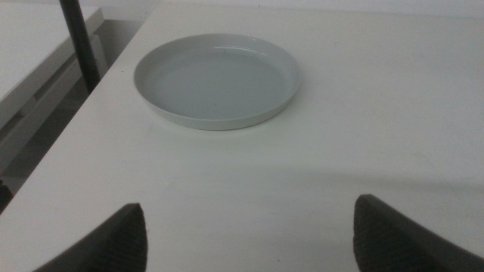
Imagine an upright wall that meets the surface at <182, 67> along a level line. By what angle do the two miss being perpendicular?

2 deg

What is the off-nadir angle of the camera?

50 deg

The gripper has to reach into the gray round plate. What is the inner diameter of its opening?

18 cm

